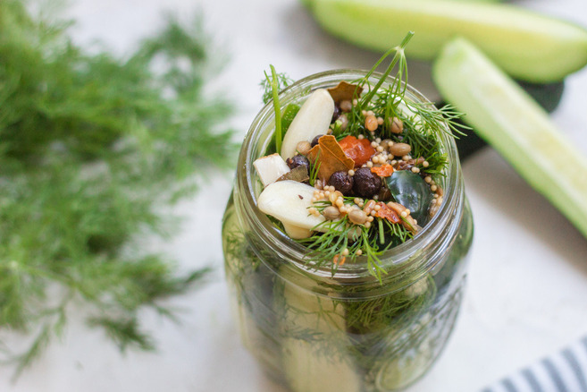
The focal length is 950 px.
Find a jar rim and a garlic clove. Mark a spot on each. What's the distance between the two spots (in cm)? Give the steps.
Jar rim: pixel (297, 250), depth ≈ 26.8 cm
Garlic clove: pixel (308, 122), depth ≈ 28.6 cm
Difference across the image ≈ 3.8 cm
Depth difference = 28.6 - 26.8 = 1.8 cm
Distance = sqrt(difference across the image^2 + depth difference^2) = sqrt(3.8^2 + 1.8^2) = 4.2 cm
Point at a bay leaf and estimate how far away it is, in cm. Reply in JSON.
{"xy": [329, 157], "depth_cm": 27.6}
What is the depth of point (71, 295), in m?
0.40
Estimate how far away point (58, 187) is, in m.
0.41
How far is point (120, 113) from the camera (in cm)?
42.6
